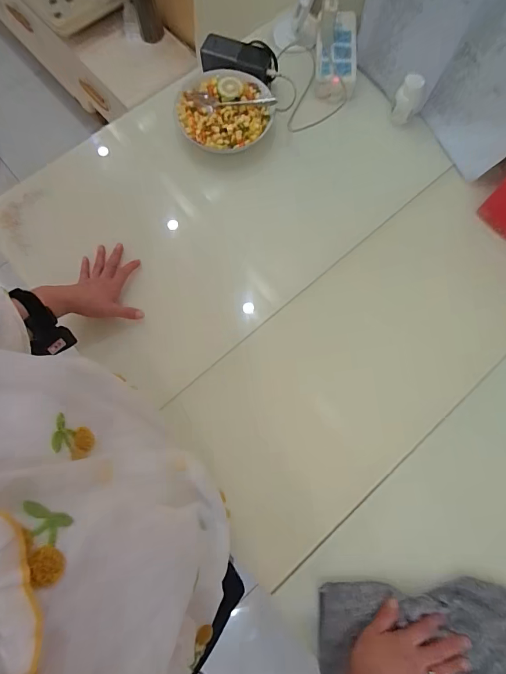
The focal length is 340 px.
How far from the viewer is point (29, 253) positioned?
650 millimetres

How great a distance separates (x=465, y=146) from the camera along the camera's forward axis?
25.18 inches

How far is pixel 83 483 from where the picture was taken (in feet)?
0.764

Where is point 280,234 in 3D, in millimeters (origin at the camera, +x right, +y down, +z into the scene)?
(54, -191, 668)

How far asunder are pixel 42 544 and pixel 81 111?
8.625 feet

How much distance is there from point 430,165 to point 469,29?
185 mm

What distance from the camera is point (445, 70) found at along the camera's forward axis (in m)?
0.611

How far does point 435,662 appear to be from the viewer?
404mm

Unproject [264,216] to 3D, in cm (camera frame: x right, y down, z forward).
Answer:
(2.1, -22.3, 66.5)

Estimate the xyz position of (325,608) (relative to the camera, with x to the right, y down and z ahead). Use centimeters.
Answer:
(9.5, 36.1, 42.5)

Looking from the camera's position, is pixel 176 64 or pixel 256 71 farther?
pixel 176 64

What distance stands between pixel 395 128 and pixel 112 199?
55.6 cm

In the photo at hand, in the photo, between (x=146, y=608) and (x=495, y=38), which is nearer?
(x=146, y=608)

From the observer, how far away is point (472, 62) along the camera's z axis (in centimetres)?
58.1

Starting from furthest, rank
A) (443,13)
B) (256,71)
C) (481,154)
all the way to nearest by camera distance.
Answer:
(256,71), (481,154), (443,13)

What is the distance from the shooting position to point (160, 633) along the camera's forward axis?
0.703 feet

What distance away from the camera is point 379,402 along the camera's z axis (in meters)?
0.731

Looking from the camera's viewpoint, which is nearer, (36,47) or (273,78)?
(273,78)

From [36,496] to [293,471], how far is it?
1.215 ft

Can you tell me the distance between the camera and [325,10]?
67.2cm

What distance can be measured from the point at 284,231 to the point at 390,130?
26.5 centimetres

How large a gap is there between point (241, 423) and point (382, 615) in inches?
12.34

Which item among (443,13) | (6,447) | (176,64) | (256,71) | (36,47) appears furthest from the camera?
(36,47)
